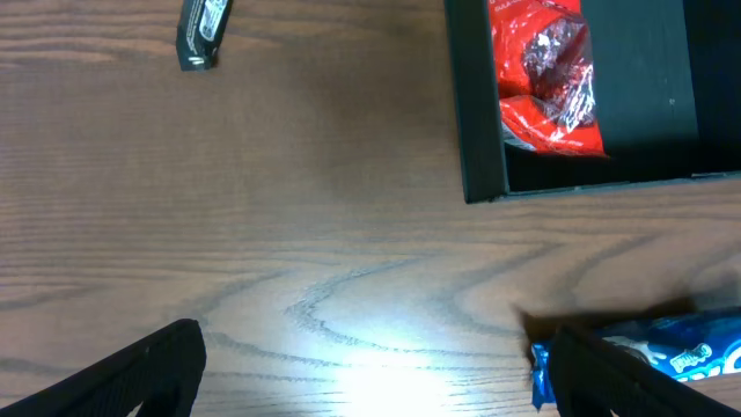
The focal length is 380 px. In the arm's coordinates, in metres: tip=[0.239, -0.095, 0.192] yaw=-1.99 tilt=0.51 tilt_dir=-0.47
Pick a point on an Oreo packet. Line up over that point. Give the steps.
Oreo packet: pixel (202, 45)
Spot straight below the gripper: (362, 266)
Offset right in the image: about -0.124 m
Offset up in the image: about 0.166 m
Image right, in the arm's axes = (cos(yaw), sin(yaw)) = (cos(-1.99), sin(-1.99)) = (-0.407, -0.913)
Image up, in the arm's axes = (-sin(yaw), cos(yaw)) = (0.913, -0.407)
Move = offset right * image right + offset up * image up = -0.124 * (-0.407, -0.913) + 0.166 * (0.913, -0.407) = (0.202, 0.046) m
New position = tip + move = (0.239, -0.095) + (0.202, 0.046) = (0.441, -0.049) m
Distance to move = sqrt(0.202^2 + 0.046^2) = 0.207 m
Lined up already (within 0.02 m)? 0.207 >= 0.02, so no
